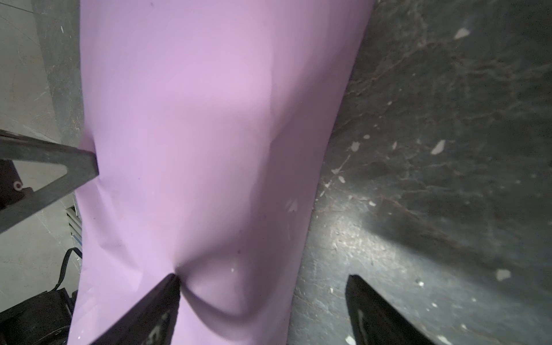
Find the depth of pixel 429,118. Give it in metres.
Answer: 0.093m or so.
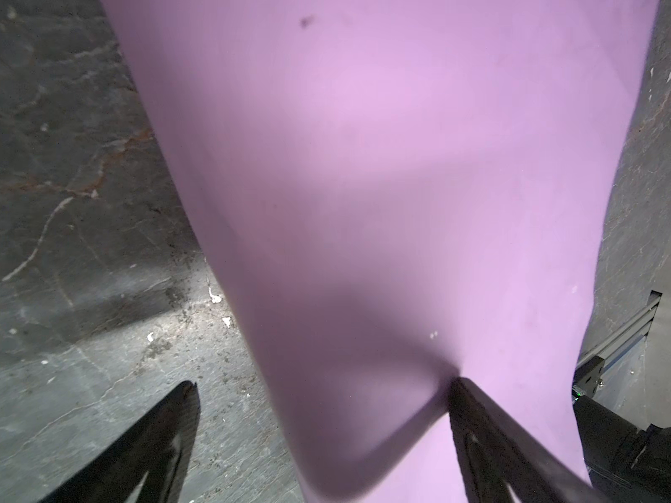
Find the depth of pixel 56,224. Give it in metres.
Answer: 0.089m or so.
